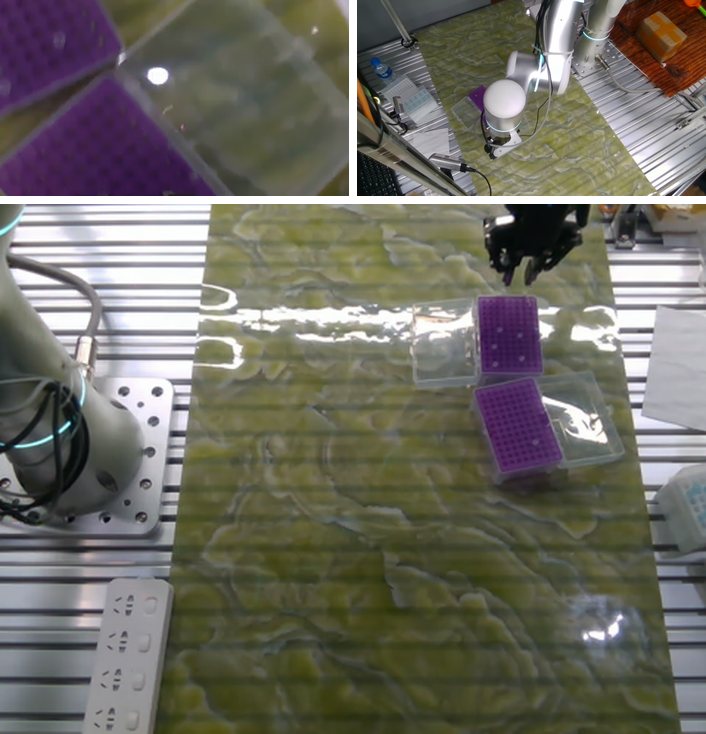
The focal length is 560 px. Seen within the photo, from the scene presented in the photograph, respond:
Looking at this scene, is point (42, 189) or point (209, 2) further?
point (209, 2)

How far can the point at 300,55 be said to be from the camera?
1.066 ft

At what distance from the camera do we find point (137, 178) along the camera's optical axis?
27.5 centimetres

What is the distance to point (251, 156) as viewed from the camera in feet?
1.07

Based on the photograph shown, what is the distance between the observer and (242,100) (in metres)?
0.32

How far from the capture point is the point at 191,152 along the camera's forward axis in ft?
1.06

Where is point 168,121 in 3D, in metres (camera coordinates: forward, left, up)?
(0.321, 0.004, -0.013)

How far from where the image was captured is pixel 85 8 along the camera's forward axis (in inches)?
10.66

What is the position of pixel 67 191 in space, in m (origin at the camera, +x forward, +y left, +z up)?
(0.274, 0.052, -0.045)

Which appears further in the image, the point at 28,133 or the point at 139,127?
the point at 28,133

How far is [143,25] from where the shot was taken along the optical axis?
0.32 meters

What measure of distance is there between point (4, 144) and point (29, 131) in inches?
0.64

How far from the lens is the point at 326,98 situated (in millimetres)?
328

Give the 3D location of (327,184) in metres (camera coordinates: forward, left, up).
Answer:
(0.330, -0.087, -0.049)

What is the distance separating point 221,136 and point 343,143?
0.07 m

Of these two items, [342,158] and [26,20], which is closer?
[26,20]

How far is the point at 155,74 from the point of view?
319mm

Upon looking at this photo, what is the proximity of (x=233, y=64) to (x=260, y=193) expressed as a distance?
2.94 inches

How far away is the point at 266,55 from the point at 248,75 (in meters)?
0.02

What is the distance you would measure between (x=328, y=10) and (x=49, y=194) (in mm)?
186
